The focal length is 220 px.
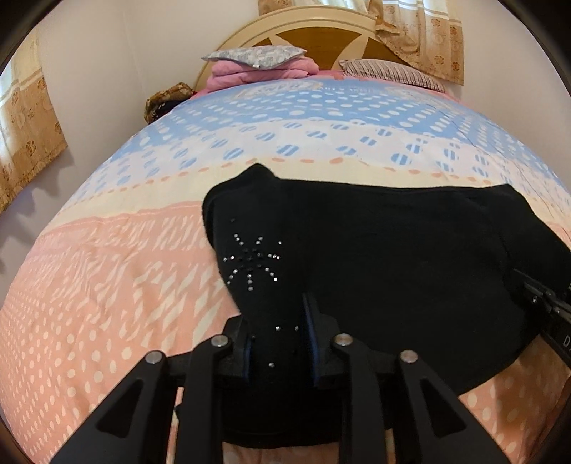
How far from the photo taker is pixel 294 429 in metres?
0.075

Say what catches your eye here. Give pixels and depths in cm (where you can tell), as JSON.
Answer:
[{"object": "little shiny stones", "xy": [253, 261], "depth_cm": 10.4}, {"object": "bed", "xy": [107, 286], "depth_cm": 15.0}, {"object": "headboard", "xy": [314, 36]}, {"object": "striped pillow", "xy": [393, 71], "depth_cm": 83.2}, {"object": "grey pillow", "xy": [255, 55]}, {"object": "black pants", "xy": [375, 250], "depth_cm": 11.5}]

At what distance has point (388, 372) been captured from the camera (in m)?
0.062

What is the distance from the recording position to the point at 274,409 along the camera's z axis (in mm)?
76

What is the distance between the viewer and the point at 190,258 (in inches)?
6.32

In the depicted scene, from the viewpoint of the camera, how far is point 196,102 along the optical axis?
28.47 inches

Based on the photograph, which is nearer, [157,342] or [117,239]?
[157,342]

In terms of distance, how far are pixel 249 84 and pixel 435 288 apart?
106.9cm

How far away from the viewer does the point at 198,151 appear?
296mm

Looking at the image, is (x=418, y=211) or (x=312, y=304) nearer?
(x=312, y=304)

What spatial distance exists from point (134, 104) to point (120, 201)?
5.430ft

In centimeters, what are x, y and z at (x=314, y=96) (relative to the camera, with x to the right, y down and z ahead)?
(9.7, -41.0, 49.8)

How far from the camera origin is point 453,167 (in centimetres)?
21.3

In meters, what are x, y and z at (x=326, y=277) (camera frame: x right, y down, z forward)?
(0.024, 0.016, 0.111)

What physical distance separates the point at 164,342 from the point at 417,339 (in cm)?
14.4

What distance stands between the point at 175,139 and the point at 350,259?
430 mm

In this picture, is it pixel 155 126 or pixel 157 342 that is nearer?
pixel 157 342

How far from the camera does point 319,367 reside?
6.6cm
